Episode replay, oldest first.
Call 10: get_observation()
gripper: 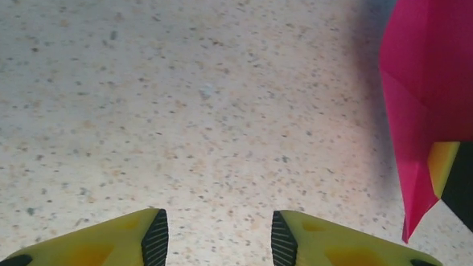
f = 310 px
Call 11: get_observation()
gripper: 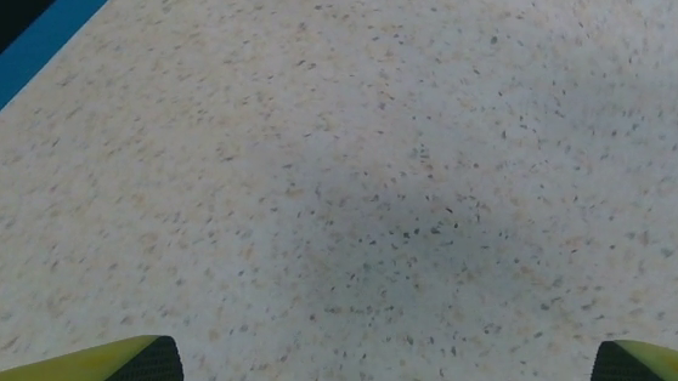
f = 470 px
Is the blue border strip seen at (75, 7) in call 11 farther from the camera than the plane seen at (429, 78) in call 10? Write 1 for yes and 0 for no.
1
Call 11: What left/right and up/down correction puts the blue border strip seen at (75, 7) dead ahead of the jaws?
Left by 7.6 inches, up by 1.6 inches
